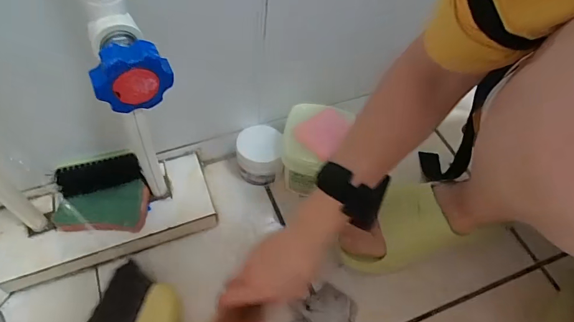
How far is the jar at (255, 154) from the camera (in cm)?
54.2
